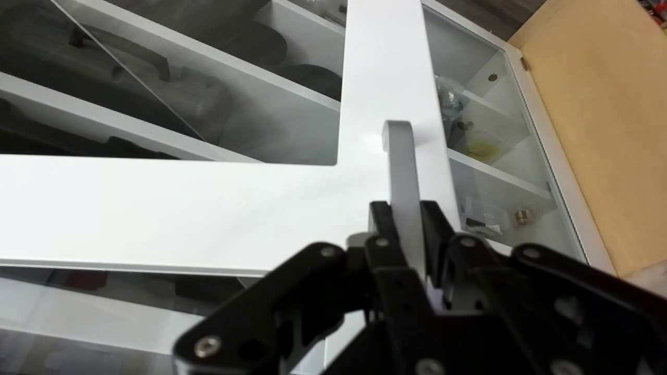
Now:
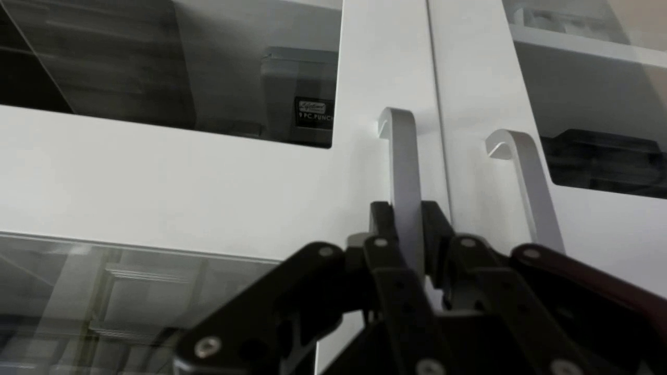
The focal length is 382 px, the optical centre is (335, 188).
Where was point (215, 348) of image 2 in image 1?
on the gripper
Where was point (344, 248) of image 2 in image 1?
moved
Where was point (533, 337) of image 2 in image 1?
on the gripper
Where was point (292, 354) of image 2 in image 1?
on the gripper
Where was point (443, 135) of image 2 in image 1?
hidden
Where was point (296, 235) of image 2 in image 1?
hidden
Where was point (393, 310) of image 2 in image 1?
on the gripper
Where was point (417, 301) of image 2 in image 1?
on the gripper
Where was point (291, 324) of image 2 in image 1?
on the gripper
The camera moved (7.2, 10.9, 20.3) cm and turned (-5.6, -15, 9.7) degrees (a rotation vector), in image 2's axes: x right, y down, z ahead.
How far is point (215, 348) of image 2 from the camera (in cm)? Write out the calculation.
Same point in image 1: it moves with the camera, so can't triangulate
Depth ~ 8.2 cm
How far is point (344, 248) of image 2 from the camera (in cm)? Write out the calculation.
Same point in image 1: it moved, so can't triangulate
Depth ~ 18.4 cm
